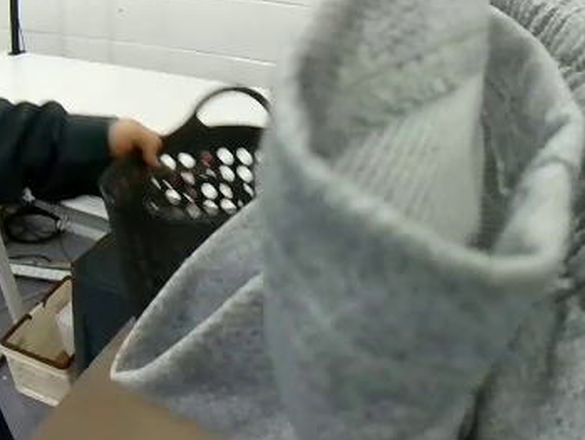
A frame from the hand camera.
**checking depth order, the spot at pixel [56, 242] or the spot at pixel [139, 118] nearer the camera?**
spot at pixel [139, 118]

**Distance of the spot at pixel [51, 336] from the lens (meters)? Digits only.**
1.60

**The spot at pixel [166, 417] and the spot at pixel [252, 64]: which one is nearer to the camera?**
spot at pixel [166, 417]

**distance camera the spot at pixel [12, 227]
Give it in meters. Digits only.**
1.94

